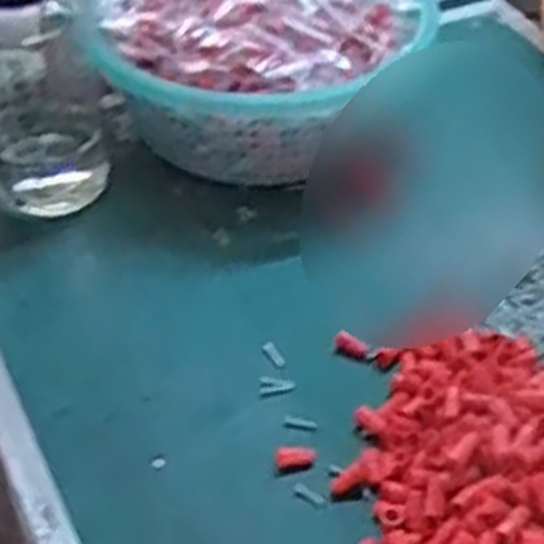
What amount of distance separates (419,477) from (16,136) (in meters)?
0.42

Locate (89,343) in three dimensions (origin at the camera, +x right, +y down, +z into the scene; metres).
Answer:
(-0.121, 0.048, 0.711)

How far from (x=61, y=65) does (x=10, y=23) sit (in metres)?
0.18

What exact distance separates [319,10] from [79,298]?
299 millimetres

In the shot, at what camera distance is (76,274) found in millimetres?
773

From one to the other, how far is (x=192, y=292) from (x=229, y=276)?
0.03 m

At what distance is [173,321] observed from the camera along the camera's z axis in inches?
29.00

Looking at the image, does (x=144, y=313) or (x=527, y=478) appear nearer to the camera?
(x=527, y=478)

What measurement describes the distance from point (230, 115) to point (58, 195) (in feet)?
0.50

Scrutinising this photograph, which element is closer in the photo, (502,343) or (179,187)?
(502,343)

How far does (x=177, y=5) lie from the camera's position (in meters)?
0.89

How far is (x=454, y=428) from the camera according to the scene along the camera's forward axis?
2.000ft

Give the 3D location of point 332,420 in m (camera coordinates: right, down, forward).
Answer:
(0.038, 0.095, 0.669)

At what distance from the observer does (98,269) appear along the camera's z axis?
2.575ft

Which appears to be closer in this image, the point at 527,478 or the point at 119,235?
the point at 527,478

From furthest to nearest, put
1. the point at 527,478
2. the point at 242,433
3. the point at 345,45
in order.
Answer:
the point at 345,45, the point at 242,433, the point at 527,478

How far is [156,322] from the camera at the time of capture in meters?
0.73

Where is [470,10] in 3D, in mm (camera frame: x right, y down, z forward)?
(199, -260, 1077)

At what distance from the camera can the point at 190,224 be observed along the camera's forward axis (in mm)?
818

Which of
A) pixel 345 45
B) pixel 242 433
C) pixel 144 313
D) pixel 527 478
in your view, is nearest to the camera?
pixel 527 478

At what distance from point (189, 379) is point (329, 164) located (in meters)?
0.24

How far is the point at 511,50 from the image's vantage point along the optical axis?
3.461 feet

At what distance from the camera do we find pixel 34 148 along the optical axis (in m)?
0.83
